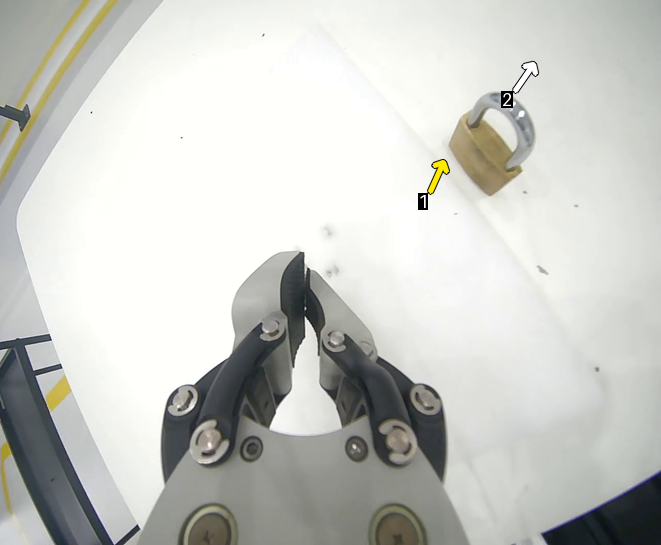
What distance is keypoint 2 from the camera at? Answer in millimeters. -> Roughly 146 millimeters.
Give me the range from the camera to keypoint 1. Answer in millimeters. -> It's about 164 millimeters away.
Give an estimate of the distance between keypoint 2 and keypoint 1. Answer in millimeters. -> 88 millimeters
